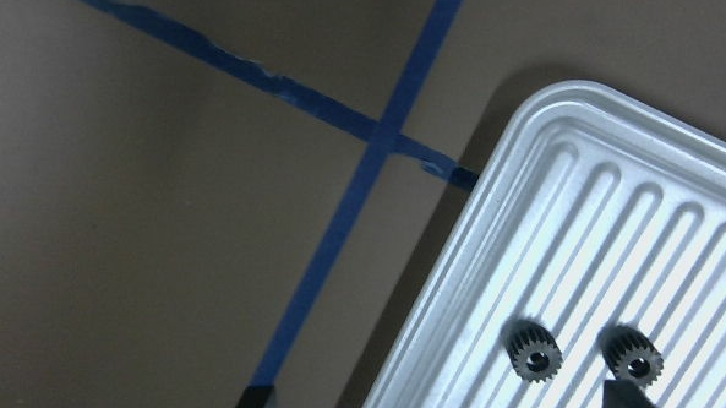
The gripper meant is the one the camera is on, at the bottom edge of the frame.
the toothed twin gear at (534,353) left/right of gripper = right
